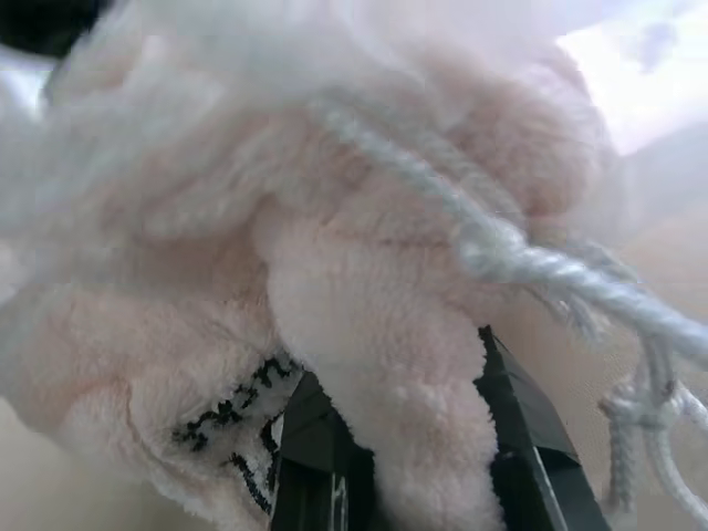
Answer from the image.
depth of the towel at (364, 320)
Report lengths in centimeters. Digits only. -> 5.8
How far are the towel at (364, 320) and the surface at (344, 242) from each other? Report lengths in centimeters. Digits only. -> 1.1
How far does the camera sit from the surface at (236, 388)? Report lengths in centimeters. Digits only. -> 8.5
How do the surface at (344, 242) and the surface at (59, 324) compare, which is closer to the camera? -> surface at (344, 242)
Where along the depth axis is the surface at (233, 35), counting from the camera? Report lengths in centimeters. Digits only. -> 6.2
